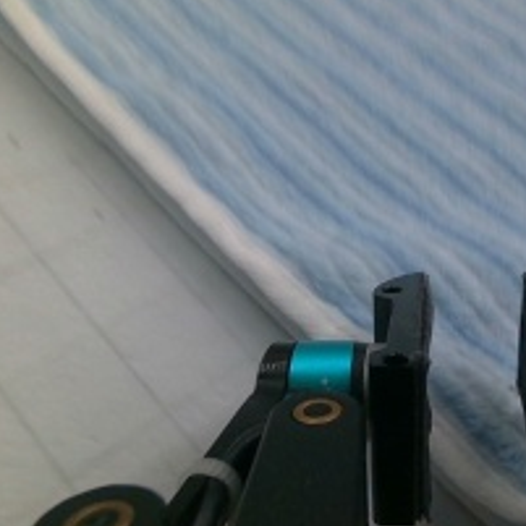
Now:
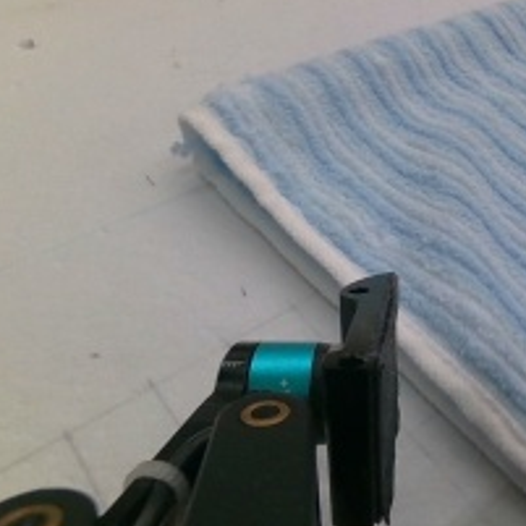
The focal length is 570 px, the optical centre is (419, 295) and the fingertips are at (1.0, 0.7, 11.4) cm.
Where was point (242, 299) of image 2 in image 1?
[14, 151]
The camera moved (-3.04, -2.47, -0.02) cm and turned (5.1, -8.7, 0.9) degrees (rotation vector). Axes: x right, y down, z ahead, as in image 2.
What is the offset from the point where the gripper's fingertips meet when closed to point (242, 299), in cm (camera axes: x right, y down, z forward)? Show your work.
In image 1: (14, 151)
Lens distortion: small
Without the rotation = (14, 151) rotated by (-5.1, 8.7, -0.9) degrees = (136, 219)
Shift in x = 136 - 242 = -106 px
Pixels from centre = 136 - 419 = -283 px
Depth = (focal length * move right - pixels from centre * move ahead) / shift = (570 * (-3.04) - (-283) * (-0.02)) / (-106) = (-1732.8 - 5.66) / (-106) = -1738.46 / (-106) = 16.4 cm
Right of the camera = (x - centre x) * depth / focal length = (242 - 419) * 16.4 / 570 = -5.1 cm
Down from the camera = (y - centre y) * depth / focal length = (299 - 295) * 16.4 / 570 = 0.1 cm
From the fingertips = (right, down, depth) - fingertips = (-5.1, 0.1, 16.4) - (1.0, 0.7, 11.4) = (-6.1, -0.6, 5.0) cm
Between the fingers? no
